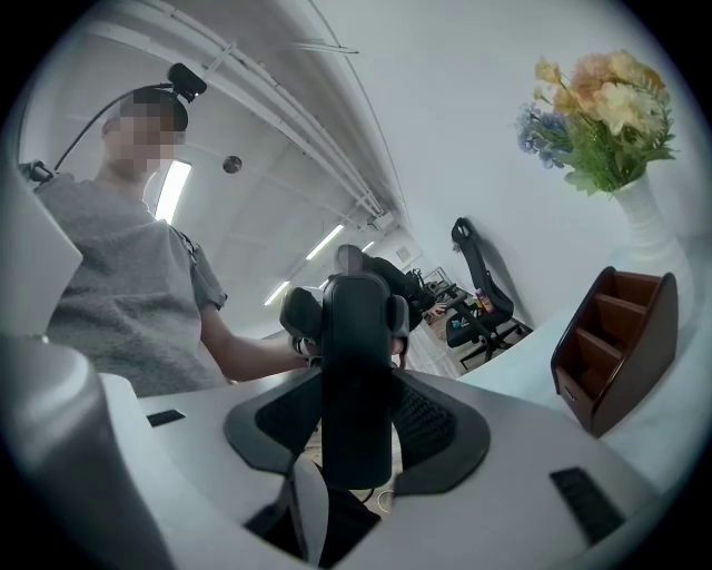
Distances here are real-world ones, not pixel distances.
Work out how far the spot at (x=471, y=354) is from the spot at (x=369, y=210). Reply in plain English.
The spot at (x=369, y=210) lies at a distance from the spot at (x=471, y=354) of about 3530 mm.
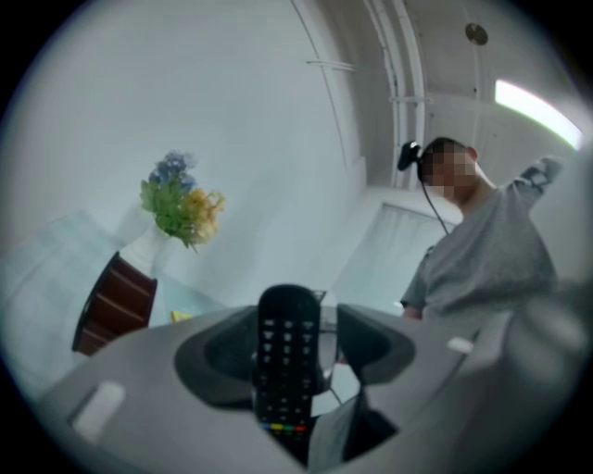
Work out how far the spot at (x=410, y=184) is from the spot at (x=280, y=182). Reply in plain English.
The spot at (x=280, y=182) lies at a distance from the spot at (x=410, y=184) of about 1576 mm.
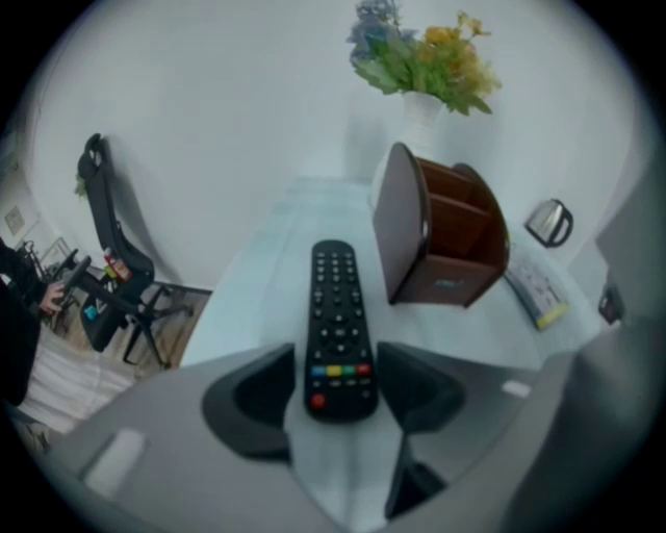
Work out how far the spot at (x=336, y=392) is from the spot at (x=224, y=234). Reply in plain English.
The spot at (x=224, y=234) lies at a distance from the spot at (x=336, y=392) of about 684 mm.
